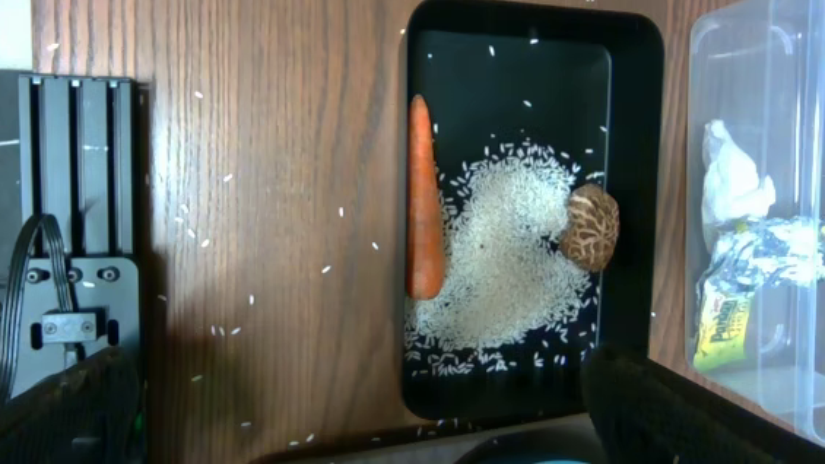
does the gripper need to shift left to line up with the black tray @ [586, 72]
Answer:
nope
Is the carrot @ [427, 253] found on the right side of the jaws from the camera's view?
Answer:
yep
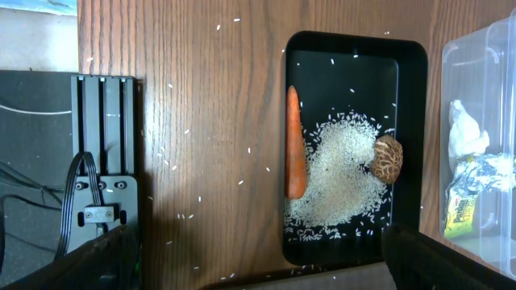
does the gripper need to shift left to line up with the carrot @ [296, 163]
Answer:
nope
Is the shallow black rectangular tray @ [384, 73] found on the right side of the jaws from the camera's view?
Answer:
yep
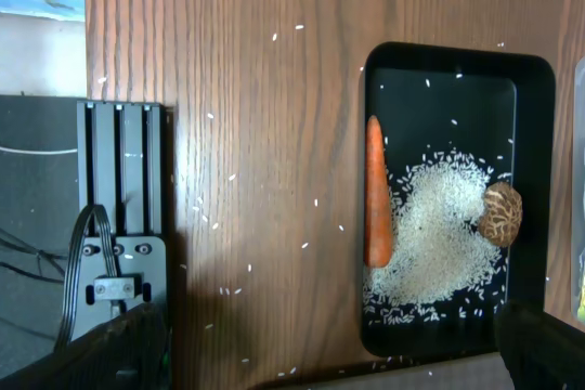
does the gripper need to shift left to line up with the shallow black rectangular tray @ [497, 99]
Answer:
nope
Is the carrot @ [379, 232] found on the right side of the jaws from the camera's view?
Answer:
yep
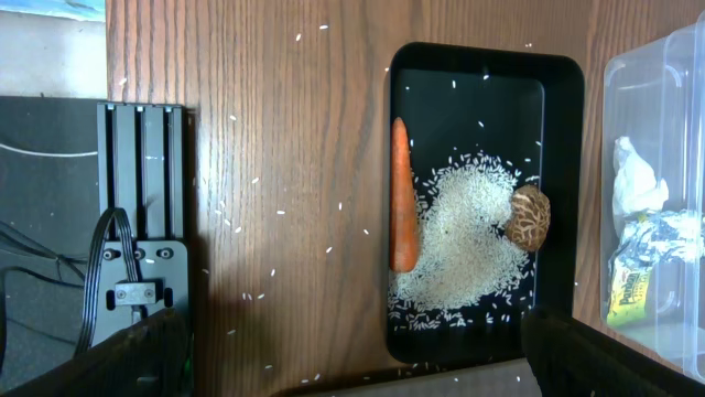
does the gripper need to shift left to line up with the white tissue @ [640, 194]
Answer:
nope
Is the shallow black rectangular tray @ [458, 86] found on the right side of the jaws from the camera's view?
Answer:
yep
